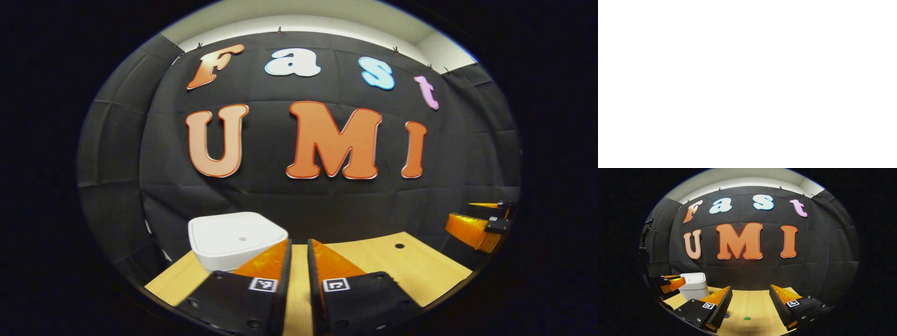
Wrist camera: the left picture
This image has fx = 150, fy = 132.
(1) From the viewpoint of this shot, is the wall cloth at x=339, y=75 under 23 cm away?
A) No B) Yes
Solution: A)
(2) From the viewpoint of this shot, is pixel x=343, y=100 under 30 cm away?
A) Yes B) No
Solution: B)
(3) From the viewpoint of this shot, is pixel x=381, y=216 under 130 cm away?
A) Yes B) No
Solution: A)
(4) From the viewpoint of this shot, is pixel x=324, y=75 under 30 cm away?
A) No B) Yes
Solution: A)
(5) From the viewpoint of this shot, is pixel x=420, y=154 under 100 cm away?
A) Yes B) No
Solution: A)
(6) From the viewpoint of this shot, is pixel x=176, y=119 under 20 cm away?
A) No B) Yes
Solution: A)
